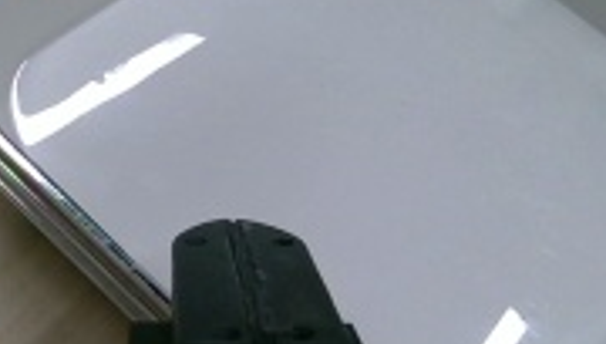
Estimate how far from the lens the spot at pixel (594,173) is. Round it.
20 cm
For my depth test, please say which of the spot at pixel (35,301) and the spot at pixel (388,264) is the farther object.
the spot at pixel (388,264)
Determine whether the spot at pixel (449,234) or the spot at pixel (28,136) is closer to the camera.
the spot at pixel (28,136)
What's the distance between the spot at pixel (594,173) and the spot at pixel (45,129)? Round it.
13 cm
